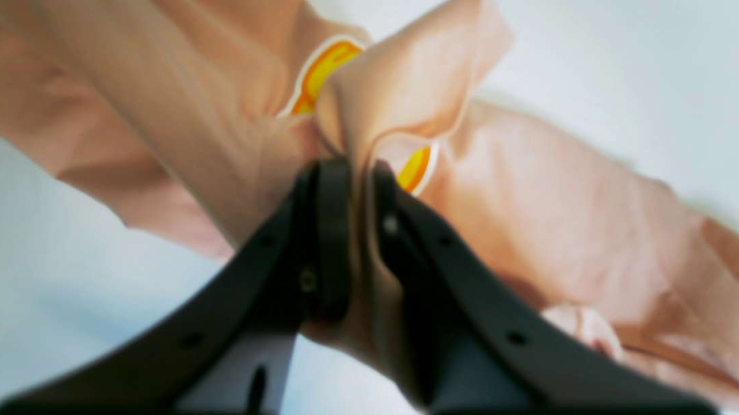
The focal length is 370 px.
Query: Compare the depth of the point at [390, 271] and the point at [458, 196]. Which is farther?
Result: The point at [458, 196]
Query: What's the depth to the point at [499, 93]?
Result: About 196 millimetres
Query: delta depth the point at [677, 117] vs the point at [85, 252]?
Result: About 28 millimetres
